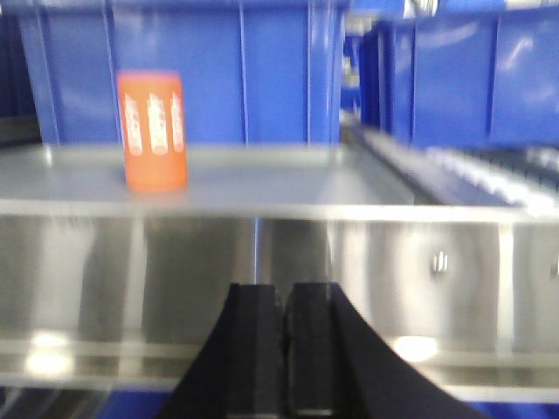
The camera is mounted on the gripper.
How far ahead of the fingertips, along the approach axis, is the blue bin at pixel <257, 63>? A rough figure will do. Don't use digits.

thirty-six centimetres

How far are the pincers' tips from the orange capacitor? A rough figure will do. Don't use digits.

twenty-three centimetres

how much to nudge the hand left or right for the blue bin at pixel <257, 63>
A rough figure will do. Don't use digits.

left by two centimetres

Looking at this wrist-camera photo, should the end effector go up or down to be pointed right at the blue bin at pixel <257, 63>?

up

